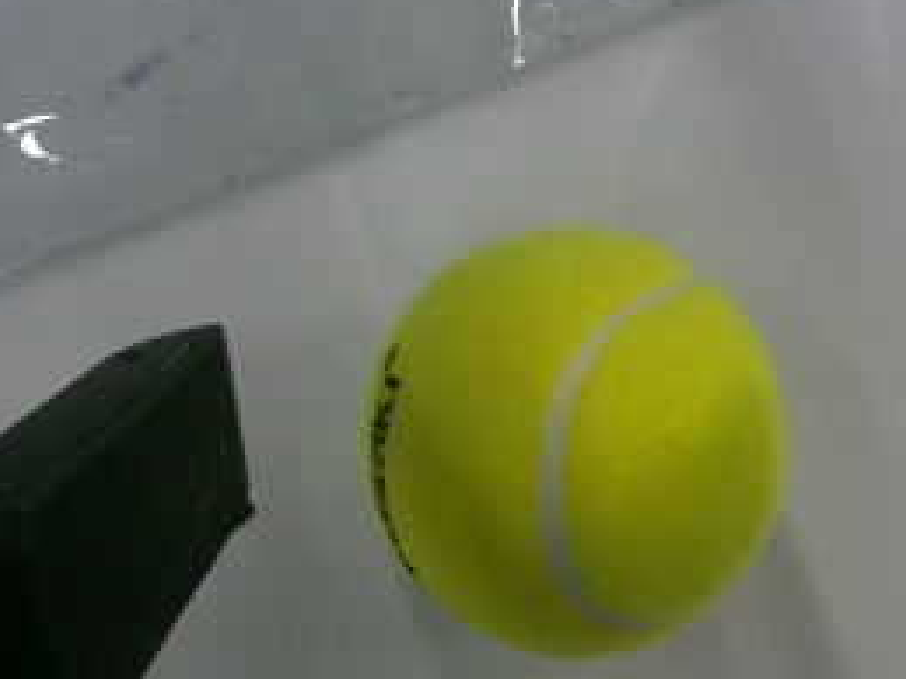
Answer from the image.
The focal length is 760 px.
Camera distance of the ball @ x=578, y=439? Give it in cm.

around 9 cm

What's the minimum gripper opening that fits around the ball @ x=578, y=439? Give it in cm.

around 6 cm

